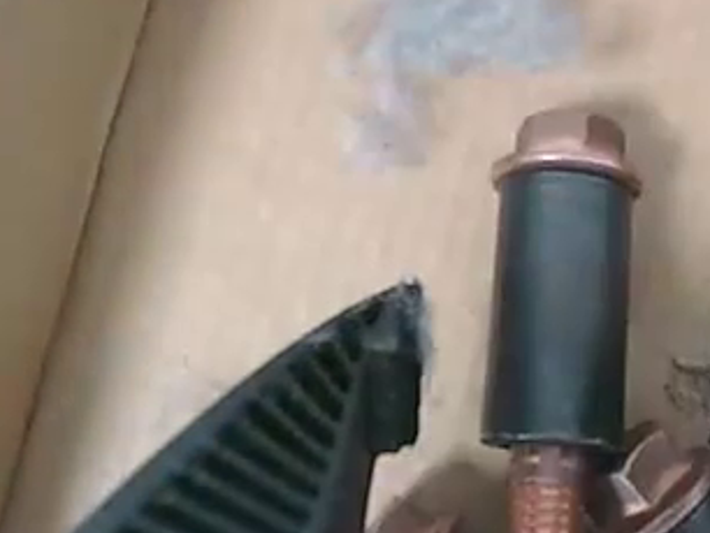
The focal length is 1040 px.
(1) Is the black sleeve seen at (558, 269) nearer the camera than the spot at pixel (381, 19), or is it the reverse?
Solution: The black sleeve seen at (558, 269).
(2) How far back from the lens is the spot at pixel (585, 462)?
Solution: About 12.8 centimeters.
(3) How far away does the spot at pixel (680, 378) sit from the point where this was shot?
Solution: About 14.3 centimeters.
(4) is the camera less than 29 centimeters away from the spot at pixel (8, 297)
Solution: Yes.
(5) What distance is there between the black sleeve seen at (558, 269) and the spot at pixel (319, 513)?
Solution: About 4.7 centimeters.
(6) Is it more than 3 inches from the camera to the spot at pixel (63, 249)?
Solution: Yes.
